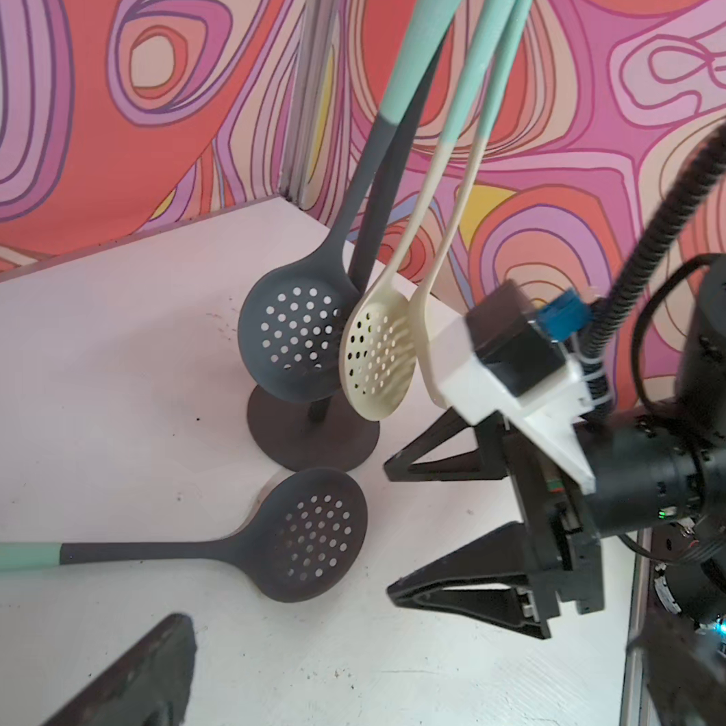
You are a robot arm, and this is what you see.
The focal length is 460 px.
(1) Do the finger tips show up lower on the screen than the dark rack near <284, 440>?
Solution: Yes.
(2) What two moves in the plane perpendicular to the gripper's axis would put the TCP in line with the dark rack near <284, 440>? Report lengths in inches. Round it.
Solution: To line the gripper up with the dark rack near <284, 440> in its own frame, it should move 5 inches to the left and 7 inches down.
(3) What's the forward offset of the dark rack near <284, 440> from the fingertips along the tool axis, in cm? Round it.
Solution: 32 centimeters along the approach axis.
